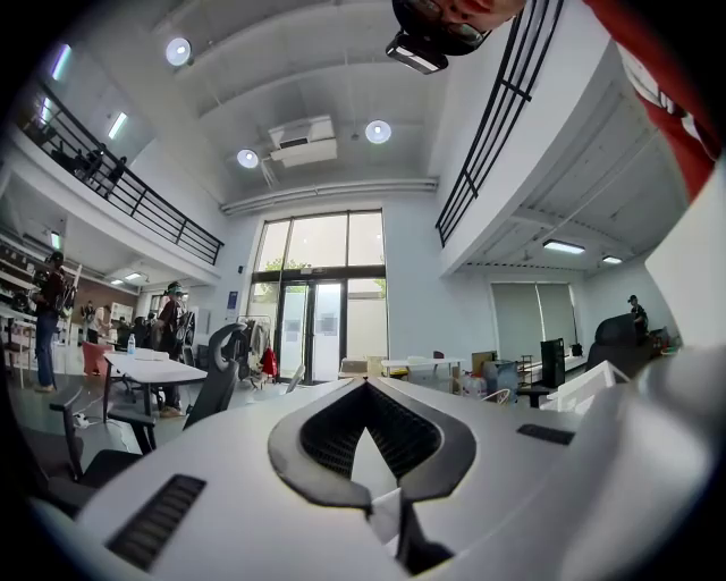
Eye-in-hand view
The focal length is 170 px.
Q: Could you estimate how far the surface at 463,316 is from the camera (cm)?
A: It's 342.3 cm away.
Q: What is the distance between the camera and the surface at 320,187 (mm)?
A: Somewhere near 3969 mm.
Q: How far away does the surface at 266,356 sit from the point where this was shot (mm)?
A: Maybe 3281 mm.
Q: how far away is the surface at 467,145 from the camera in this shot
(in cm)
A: I'd estimate 215.0 cm.
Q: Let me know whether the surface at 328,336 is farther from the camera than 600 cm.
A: No.
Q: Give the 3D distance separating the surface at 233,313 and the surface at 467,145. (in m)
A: I get 6.226 m.
